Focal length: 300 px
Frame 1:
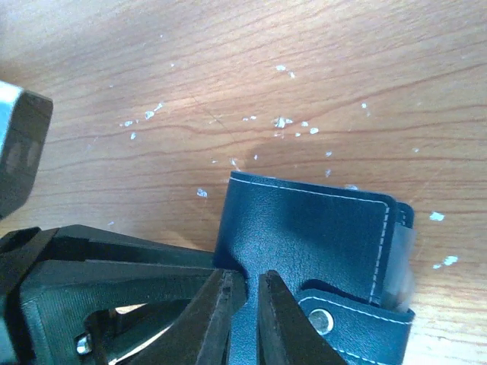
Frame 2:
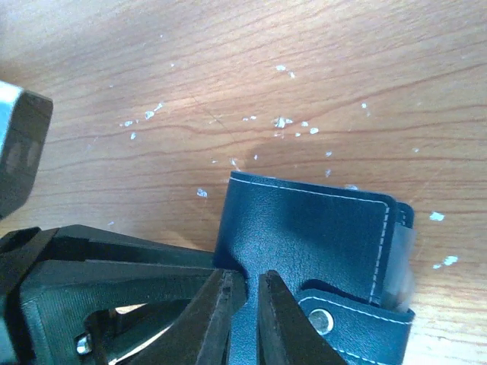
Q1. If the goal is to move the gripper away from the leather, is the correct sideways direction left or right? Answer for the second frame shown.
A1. left

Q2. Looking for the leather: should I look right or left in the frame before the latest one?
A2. right

